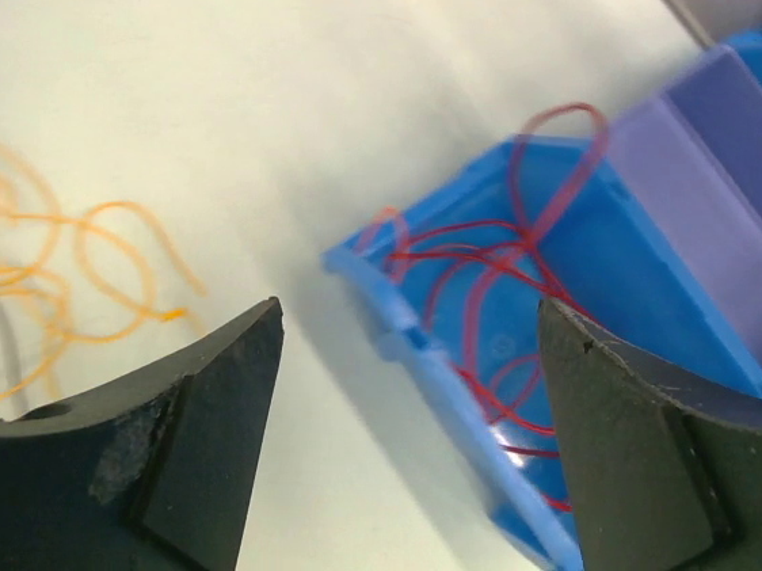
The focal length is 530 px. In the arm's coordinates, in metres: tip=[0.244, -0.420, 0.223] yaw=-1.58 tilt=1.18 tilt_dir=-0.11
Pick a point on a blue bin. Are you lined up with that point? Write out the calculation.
Blue bin: pixel (616, 262)
Spot straight below the gripper: (339, 366)
Gap right in the picture ≈ 0.160 m
Gap up in the picture ≈ 0.057 m
Picture right, in the arm's axes = (cos(yaw), sin(yaw)) = (cos(-1.58), sin(-1.58)) = (-0.009, -1.000)
Picture up, in the arm's axes = (-sin(yaw), cos(yaw)) = (1.000, -0.009)
Move = gap right × picture right + gap up × picture up = 0.160 × (-0.009, -1.000) + 0.057 × (1.000, -0.009) = (0.056, -0.161) m
Goal = tip + move = (0.244, -0.420) + (0.056, -0.161) = (0.300, -0.581) m
Distance to move = √(0.056² + (-0.161)²) = 0.170 m
Lined up (within 0.02 m)? 0.170 ≥ 0.02, so no
